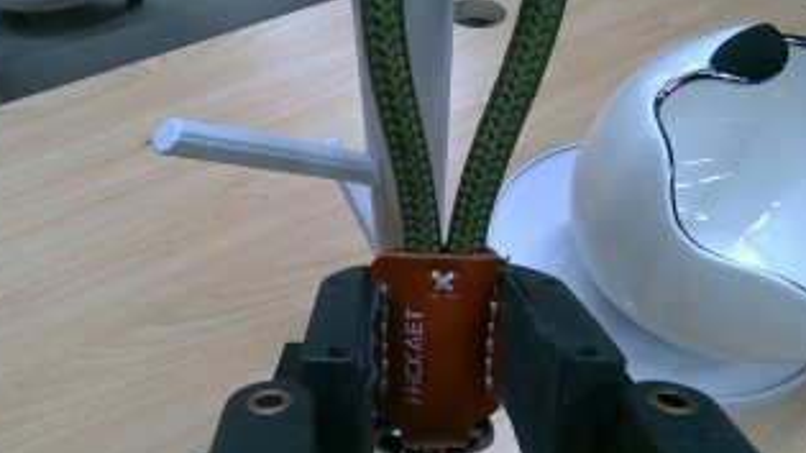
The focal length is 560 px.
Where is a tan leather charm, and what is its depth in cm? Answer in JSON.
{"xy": [438, 313], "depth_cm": 9.7}
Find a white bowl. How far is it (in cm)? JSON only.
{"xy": [748, 200], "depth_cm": 25.8}
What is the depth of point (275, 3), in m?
1.72
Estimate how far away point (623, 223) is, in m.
0.20
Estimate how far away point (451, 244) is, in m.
0.10
